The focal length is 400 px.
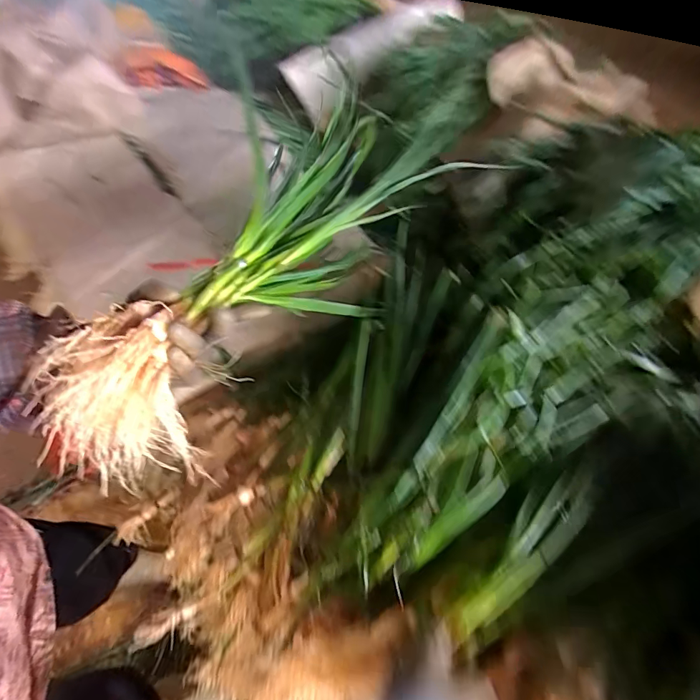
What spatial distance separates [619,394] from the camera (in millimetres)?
527

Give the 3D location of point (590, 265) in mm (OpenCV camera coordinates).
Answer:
(393, -137, 659)

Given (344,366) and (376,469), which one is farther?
(344,366)

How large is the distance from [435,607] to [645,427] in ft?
1.104

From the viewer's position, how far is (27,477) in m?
1.112

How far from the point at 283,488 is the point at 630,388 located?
47.5cm

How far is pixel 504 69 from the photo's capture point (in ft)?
2.948

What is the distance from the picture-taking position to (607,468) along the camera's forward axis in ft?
1.561

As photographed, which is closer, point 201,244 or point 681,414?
point 681,414

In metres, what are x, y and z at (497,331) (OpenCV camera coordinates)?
(0.180, -0.022, 0.491)

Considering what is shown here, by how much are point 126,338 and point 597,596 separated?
53.2cm

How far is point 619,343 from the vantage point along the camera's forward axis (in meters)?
0.585

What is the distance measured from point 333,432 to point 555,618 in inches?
12.37

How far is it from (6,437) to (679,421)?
147.5 centimetres

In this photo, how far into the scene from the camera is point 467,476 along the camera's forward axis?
17.80 inches

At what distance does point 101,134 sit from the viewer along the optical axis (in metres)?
0.823

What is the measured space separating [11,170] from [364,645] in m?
1.032

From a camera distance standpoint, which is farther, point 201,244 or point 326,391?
point 201,244

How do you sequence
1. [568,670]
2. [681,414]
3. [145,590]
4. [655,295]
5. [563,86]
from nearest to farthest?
[568,670]
[681,414]
[655,295]
[563,86]
[145,590]

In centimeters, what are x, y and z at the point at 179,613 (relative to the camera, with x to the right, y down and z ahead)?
(-19.6, 30.2, 46.3)

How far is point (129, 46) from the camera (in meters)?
0.929

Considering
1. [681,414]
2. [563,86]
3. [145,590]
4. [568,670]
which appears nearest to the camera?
[568,670]

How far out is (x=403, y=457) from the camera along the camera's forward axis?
0.475 m
